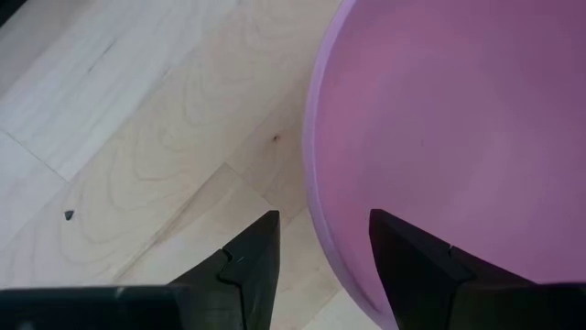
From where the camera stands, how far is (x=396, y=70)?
0.13 m

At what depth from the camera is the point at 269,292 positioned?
8.4 centimetres

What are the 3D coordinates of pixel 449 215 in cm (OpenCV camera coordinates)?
(7.4, 2.3, 14.2)

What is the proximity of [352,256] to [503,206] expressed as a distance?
0.09 metres

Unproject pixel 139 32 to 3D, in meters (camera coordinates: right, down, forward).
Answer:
(-0.074, -0.064, 0.139)

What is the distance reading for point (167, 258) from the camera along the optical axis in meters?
0.15

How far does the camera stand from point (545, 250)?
0.13 m

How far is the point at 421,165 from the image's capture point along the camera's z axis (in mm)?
142

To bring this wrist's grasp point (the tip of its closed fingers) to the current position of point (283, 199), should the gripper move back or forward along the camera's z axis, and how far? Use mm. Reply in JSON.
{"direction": "forward", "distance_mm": 45}

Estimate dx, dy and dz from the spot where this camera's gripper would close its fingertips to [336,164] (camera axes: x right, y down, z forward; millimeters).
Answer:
(7, -20, 15)

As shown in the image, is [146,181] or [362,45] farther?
[146,181]

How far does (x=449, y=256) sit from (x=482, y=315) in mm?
19

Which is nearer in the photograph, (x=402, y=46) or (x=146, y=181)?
(x=402, y=46)

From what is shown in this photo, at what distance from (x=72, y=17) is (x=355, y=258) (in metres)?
0.16

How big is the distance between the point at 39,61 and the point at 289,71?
0.12 meters

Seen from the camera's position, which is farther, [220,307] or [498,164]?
[498,164]

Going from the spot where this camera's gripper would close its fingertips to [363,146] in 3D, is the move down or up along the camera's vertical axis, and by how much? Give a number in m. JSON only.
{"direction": "up", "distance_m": 0.029}

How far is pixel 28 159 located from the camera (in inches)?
5.49

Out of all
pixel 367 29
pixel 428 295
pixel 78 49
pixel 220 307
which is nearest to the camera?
pixel 220 307

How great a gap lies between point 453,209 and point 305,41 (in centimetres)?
11.0

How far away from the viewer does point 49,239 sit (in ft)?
0.47

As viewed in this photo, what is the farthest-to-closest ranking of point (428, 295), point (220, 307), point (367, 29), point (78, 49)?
point (78, 49) → point (367, 29) → point (428, 295) → point (220, 307)

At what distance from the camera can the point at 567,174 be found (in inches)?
5.18

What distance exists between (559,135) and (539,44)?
41 millimetres

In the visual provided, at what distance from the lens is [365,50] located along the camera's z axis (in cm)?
12.0

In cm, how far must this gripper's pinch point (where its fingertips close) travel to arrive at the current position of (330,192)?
1.3

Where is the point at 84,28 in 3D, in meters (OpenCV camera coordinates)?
(-0.098, -0.064, 0.136)
